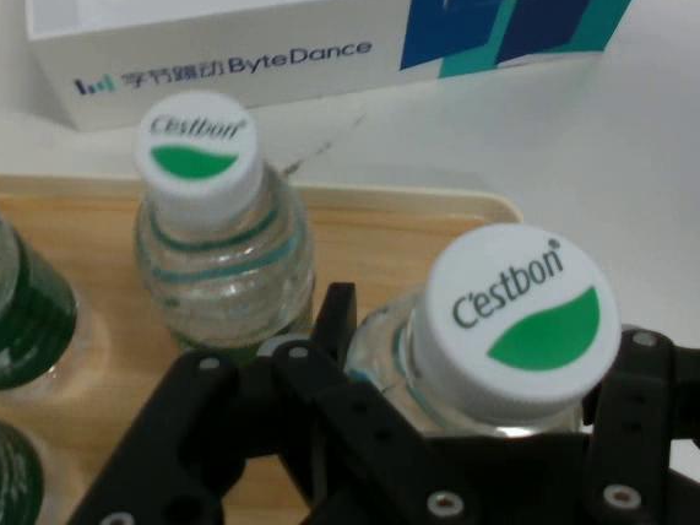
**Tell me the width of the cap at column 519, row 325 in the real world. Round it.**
Best guess: 0.03 m.

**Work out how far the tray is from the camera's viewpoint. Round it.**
Somewhere near 0.38 m.

